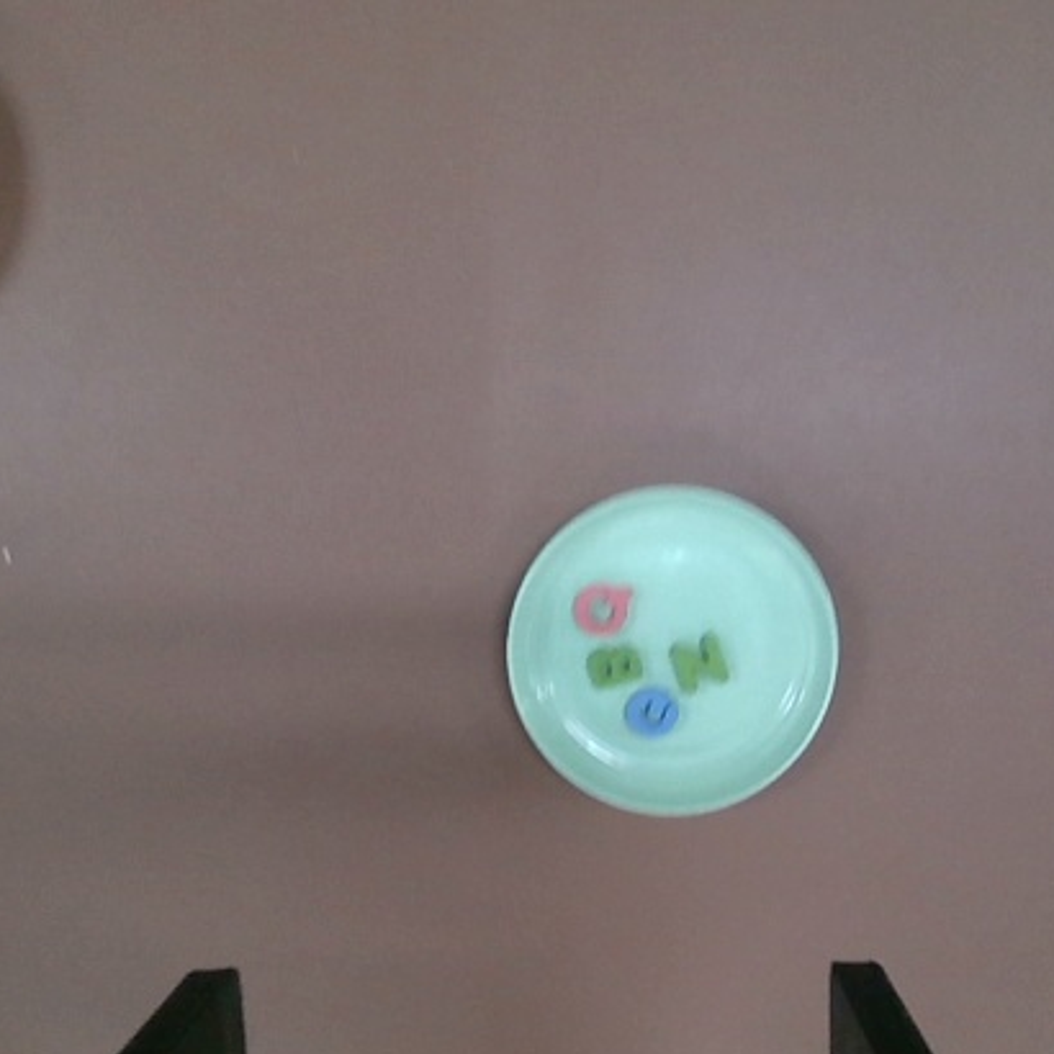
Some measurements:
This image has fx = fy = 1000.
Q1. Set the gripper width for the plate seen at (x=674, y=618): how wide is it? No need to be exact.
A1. ~20 cm

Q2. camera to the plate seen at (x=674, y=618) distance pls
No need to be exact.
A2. ~61 cm

